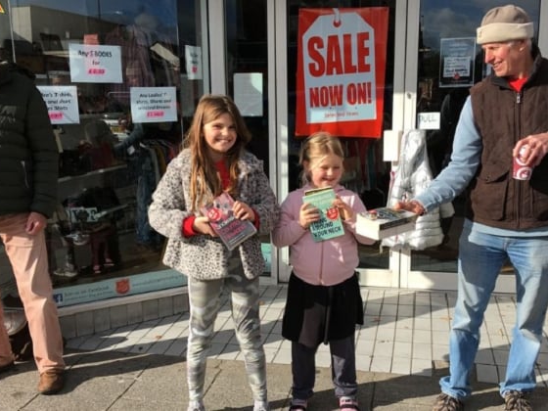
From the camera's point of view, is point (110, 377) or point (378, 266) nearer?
point (110, 377)

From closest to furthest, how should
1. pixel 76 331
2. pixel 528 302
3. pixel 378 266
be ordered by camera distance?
1. pixel 528 302
2. pixel 76 331
3. pixel 378 266

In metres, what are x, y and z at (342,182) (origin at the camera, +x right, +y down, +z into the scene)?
(0.59, -0.20, 4.96)

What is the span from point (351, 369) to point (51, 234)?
263cm

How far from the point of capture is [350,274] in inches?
118

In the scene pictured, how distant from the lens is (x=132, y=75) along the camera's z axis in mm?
4424

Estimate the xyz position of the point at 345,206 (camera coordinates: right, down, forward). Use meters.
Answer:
(0.36, 0.01, 2.82)

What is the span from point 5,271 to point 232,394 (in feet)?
6.46

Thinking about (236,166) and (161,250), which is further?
(161,250)

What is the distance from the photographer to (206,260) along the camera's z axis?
283 cm

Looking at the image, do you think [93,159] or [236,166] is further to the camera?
[93,159]

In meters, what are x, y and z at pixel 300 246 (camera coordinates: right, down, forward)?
(0.14, 0.21, 2.96)

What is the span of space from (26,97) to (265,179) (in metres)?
1.52

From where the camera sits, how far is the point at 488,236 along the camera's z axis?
9.53 ft

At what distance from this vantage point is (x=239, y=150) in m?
2.93

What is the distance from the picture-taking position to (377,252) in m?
5.13

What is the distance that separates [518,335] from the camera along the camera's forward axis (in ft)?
9.79

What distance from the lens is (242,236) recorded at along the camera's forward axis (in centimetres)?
275

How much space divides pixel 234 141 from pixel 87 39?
2.04 m

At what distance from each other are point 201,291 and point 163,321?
68.7 inches

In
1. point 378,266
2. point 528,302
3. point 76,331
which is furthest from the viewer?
point 378,266

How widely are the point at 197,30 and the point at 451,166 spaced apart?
9.01 ft

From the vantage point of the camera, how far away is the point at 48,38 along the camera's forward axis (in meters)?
4.18
